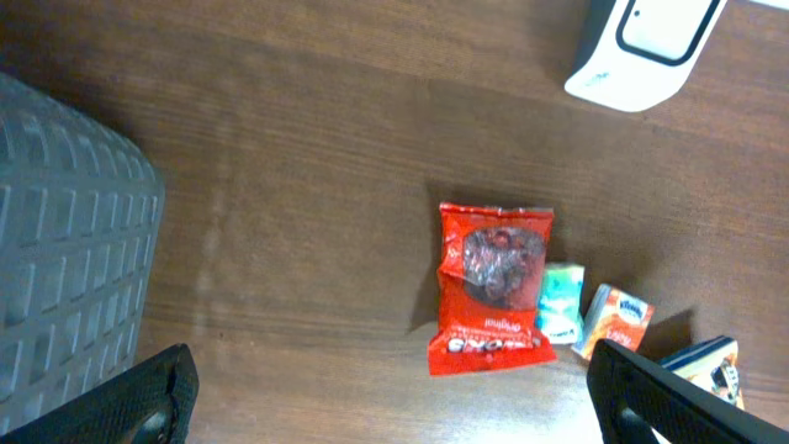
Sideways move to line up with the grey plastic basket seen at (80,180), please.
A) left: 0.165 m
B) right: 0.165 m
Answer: A)
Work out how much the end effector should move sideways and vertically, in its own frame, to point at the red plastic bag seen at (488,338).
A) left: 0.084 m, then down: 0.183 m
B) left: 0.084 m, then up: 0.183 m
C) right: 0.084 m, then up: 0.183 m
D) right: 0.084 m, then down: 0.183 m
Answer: D)
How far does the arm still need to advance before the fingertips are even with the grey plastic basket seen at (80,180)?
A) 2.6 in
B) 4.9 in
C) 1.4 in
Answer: B)
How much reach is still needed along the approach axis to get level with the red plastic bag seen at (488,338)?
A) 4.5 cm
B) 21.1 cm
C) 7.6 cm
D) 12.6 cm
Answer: B)
